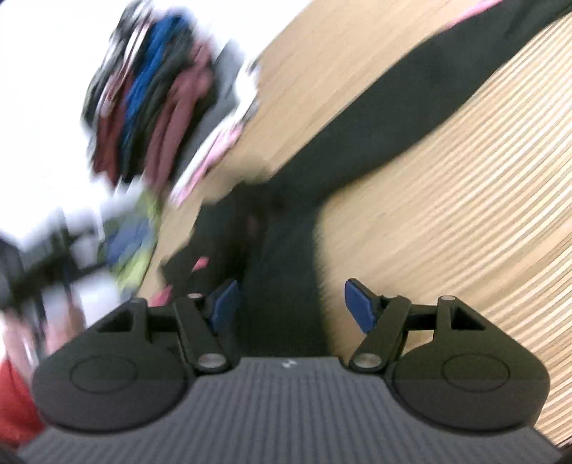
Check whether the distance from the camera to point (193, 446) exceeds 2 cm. Yes.
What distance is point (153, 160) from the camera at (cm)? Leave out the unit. 49
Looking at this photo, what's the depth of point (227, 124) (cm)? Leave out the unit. 48
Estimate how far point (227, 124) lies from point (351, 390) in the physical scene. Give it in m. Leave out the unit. 0.53
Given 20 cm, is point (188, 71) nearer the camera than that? No.
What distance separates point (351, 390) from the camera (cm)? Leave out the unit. 5
